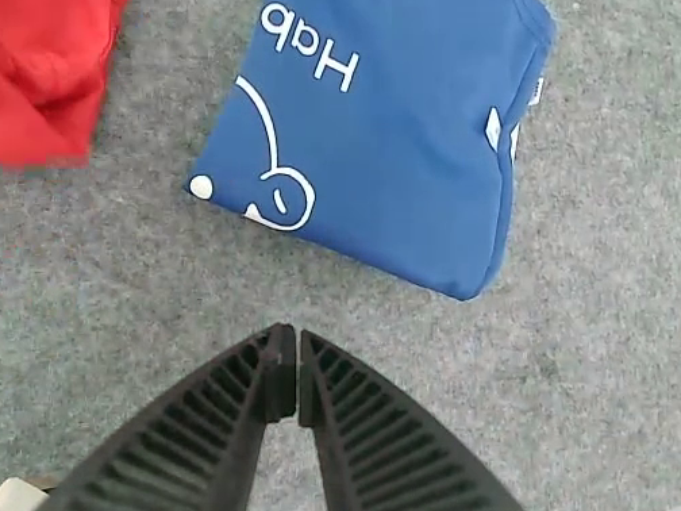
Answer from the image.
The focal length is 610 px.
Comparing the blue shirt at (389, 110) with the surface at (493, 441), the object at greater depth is the surface at (493, 441).
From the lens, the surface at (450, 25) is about 28 cm away.
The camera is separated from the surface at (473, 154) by 28 cm.
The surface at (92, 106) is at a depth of 25 cm.
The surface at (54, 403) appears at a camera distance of 25 cm.
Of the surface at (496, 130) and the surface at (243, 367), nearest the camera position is the surface at (243, 367).
